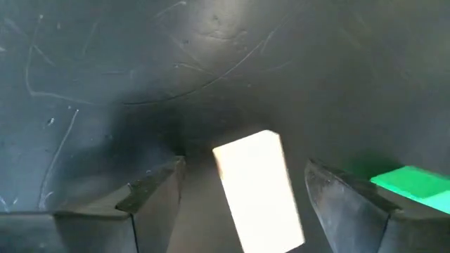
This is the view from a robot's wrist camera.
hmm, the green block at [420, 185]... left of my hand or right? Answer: right
